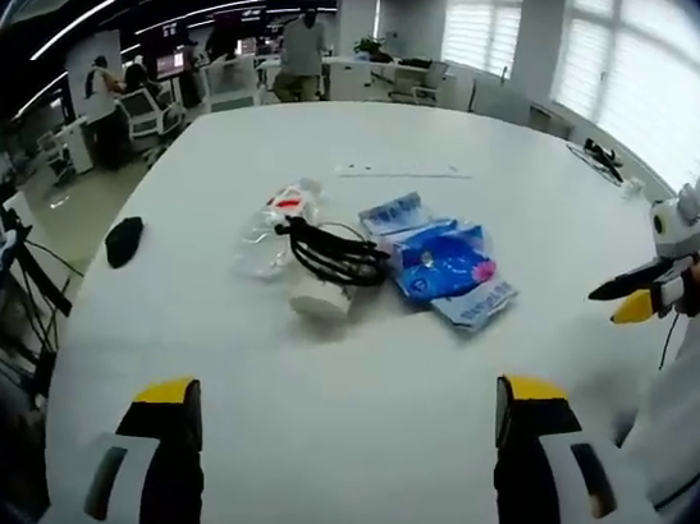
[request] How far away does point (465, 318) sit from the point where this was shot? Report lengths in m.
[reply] Roughly 0.262 m.
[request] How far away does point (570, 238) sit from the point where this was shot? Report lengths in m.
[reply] Roughly 0.410 m.
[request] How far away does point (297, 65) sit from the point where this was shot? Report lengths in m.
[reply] Roughly 2.143 m.
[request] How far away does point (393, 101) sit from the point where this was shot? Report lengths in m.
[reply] Roughly 2.766 m.
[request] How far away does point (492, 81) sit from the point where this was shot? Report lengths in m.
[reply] Roughly 2.518 m.
